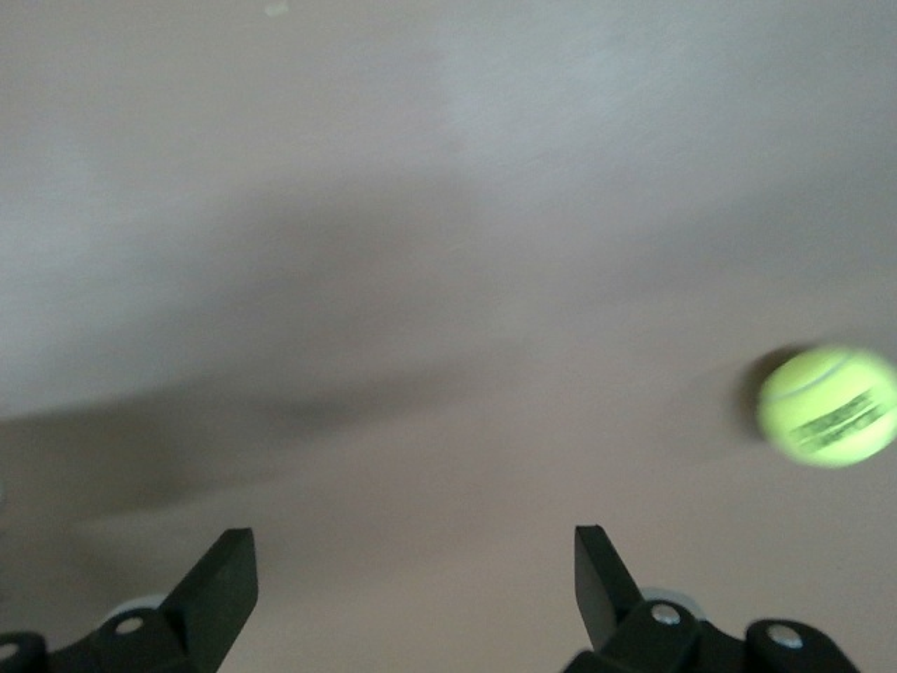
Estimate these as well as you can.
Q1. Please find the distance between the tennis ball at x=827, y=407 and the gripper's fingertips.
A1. Roughly 10.5 inches

